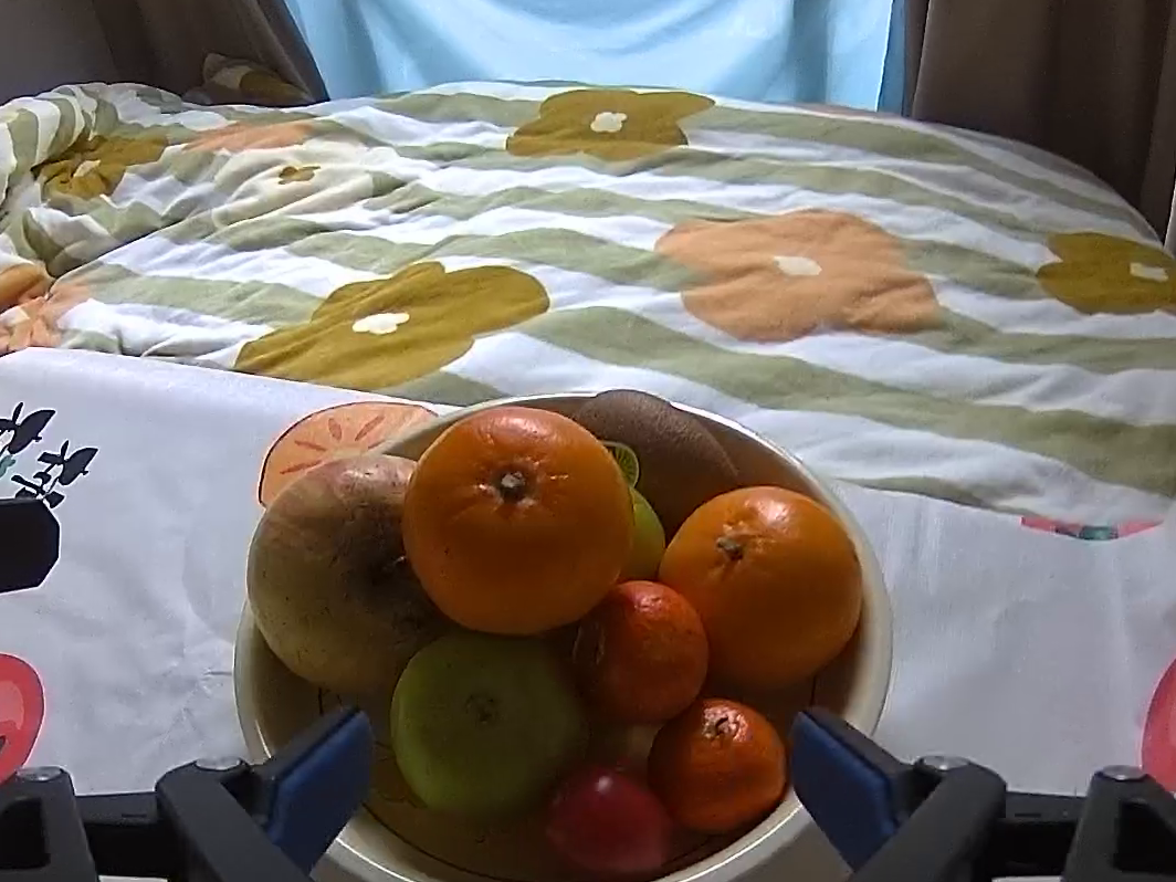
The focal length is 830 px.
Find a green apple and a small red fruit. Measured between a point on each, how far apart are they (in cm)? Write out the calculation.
Green apple: at (483, 720), depth: about 20.2 cm
Small red fruit: at (607, 822), depth: about 19.6 cm
Gap in the image plane: about 4.0 cm
Depth gap = 20.2 - 19.6 = 0.6 cm
Straight-line distance = sqrt(gap in the image plane^2 + depth gap^2) = sqrt(4.0^2 + 0.6^2) = 4.0 cm
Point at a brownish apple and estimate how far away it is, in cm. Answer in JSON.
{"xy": [325, 580], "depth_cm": 21.8}
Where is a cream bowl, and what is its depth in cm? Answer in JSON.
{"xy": [874, 609], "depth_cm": 23.1}
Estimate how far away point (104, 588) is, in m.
0.309
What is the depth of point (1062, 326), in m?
0.682
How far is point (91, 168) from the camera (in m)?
1.119
